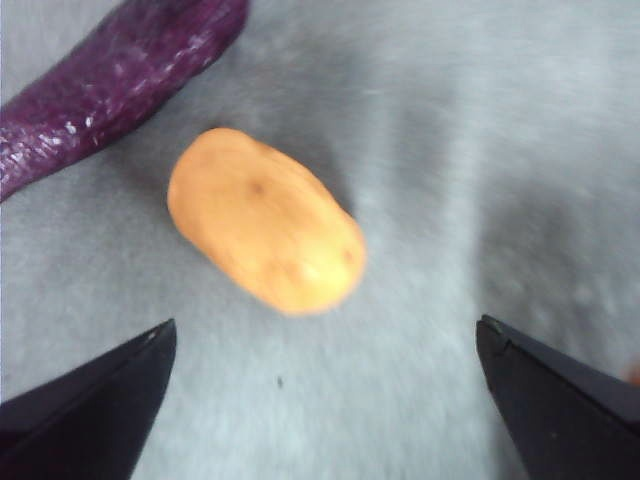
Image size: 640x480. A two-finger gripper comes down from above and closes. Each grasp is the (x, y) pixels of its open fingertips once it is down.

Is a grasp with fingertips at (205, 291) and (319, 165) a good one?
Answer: Yes

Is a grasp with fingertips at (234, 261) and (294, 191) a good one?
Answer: No

